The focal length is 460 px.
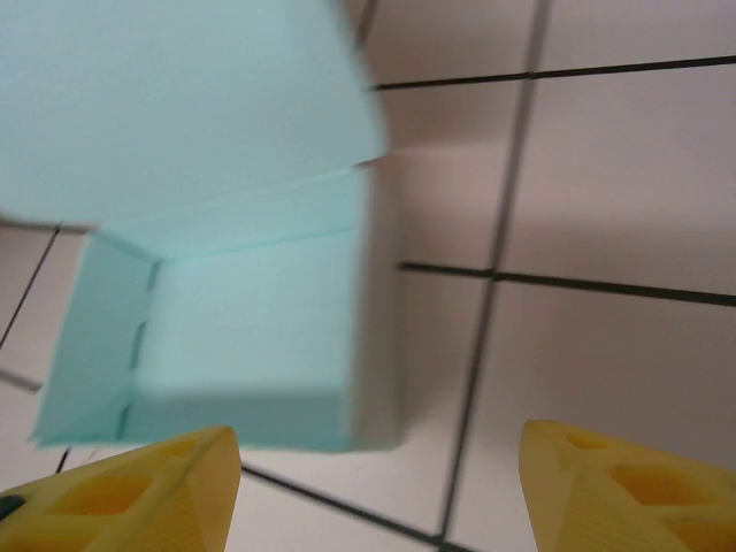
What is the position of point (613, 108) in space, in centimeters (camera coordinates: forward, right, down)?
(18.8, 10.3, -7.2)

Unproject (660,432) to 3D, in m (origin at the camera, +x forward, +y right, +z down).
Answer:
(0.143, 0.093, 0.048)

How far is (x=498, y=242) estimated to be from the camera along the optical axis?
18.7 cm

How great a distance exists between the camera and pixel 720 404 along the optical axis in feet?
0.459

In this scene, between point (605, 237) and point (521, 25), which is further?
point (521, 25)

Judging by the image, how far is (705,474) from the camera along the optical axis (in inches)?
2.62

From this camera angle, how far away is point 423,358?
181mm

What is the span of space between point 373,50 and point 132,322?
0.657ft

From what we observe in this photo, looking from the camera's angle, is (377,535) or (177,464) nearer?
(177,464)

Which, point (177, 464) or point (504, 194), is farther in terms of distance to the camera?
point (504, 194)

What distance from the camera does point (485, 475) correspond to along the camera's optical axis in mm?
158

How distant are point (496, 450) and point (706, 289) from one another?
90 mm

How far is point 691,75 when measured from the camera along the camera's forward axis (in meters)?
0.180

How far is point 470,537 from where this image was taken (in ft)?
0.502

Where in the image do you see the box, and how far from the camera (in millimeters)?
[231, 334], 223 millimeters

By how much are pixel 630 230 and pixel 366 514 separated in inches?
5.70

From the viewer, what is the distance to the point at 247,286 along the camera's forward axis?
0.230 metres
